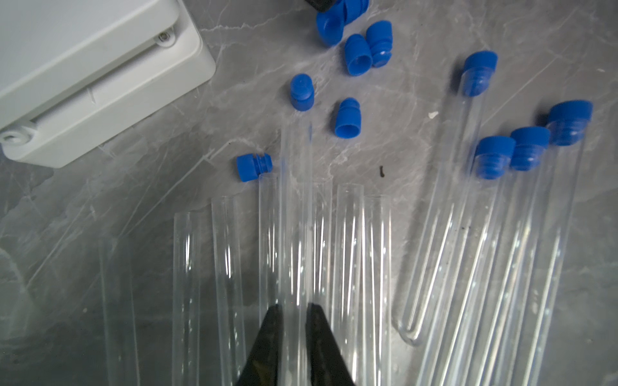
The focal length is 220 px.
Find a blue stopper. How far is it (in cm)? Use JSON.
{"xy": [348, 115], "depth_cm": 12.7}
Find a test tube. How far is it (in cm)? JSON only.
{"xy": [438, 235], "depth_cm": 12.8}
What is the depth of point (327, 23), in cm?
13.8
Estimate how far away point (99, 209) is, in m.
0.151
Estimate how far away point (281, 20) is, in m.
0.154
